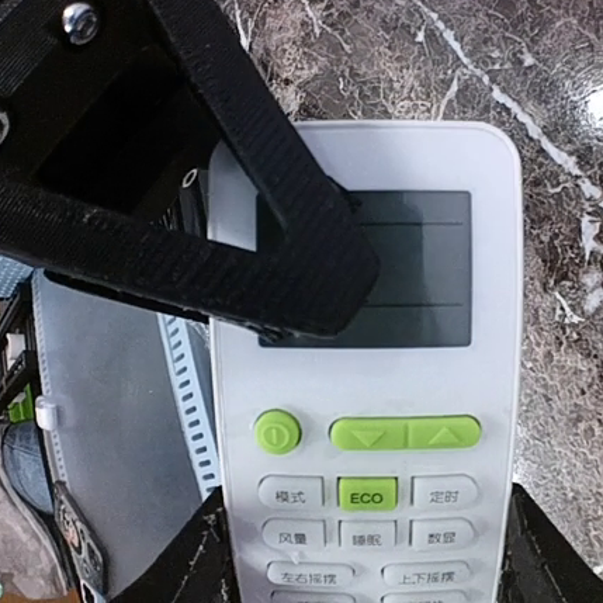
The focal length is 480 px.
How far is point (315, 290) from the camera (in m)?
0.073
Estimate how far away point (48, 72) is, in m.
0.060
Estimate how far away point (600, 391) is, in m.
0.192
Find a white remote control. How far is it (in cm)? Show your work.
Position in the image: (367, 440)
Endpoints: (214, 362), (519, 362)
Apparent span = 519 - 214 = 305 px
Actual span: about 5.2 cm
Depth = focal length * actual span / apparent span = 480 * 5.2 / 305 = 8.2 cm
